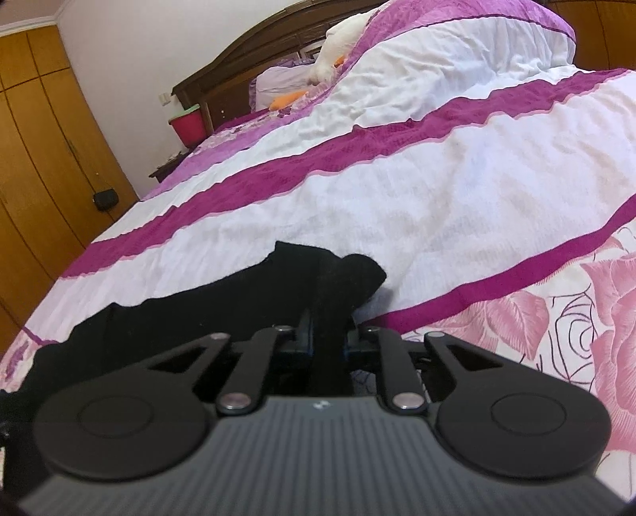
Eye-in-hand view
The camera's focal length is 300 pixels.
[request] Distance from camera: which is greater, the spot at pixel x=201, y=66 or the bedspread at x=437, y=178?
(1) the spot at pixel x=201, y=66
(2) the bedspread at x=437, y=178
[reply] 1
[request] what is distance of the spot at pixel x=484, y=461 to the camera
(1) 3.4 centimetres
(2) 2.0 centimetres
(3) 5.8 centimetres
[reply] 1
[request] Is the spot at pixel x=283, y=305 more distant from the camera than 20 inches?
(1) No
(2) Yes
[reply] 1
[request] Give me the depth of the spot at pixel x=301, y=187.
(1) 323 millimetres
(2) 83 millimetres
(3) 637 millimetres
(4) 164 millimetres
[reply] 1
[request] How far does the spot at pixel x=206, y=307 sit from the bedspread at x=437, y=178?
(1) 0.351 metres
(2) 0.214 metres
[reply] 2
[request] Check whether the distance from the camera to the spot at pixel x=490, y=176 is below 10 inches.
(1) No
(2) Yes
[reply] 2
